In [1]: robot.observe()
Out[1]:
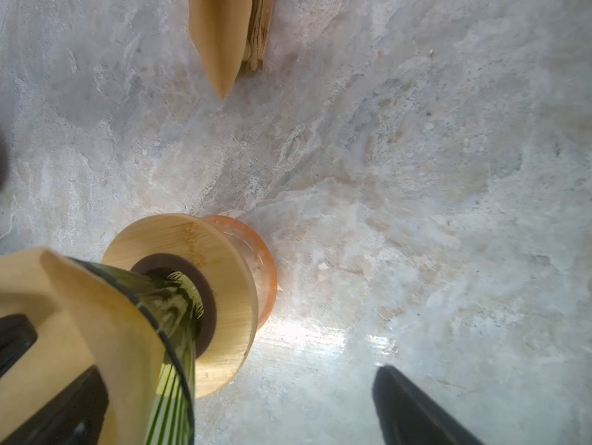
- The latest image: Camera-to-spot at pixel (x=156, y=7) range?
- 233mm
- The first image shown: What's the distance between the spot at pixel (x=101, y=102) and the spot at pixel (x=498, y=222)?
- 351mm
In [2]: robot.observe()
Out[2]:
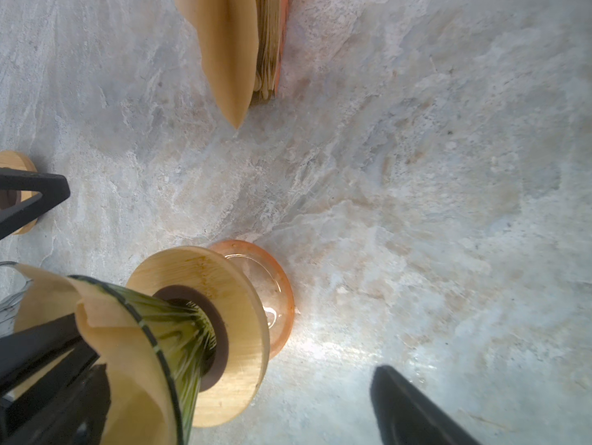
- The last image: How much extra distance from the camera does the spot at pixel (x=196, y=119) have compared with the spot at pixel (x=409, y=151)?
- 33mm
